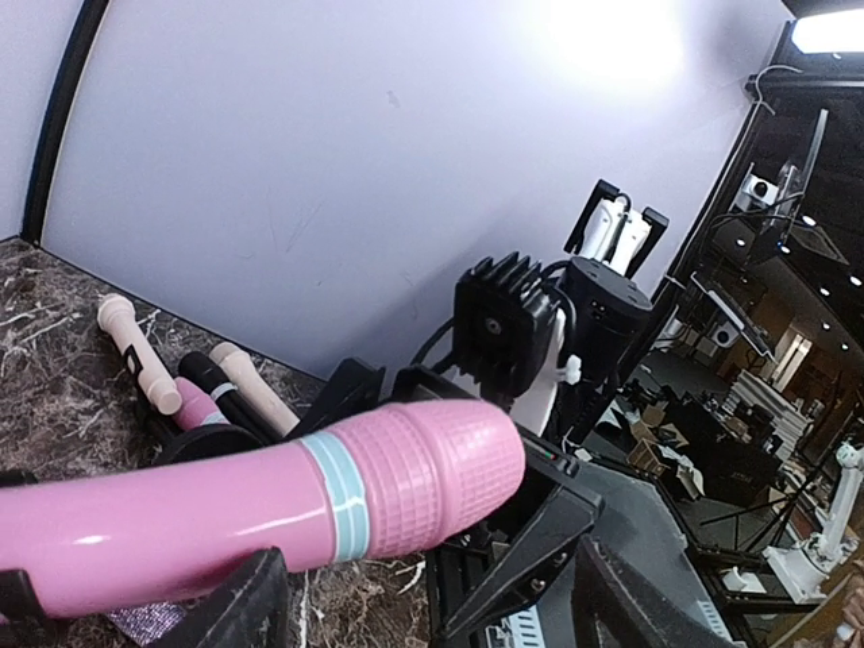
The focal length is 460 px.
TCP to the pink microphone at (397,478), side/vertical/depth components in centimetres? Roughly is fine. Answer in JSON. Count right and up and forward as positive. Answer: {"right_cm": -1, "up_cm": 1, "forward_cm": 2}
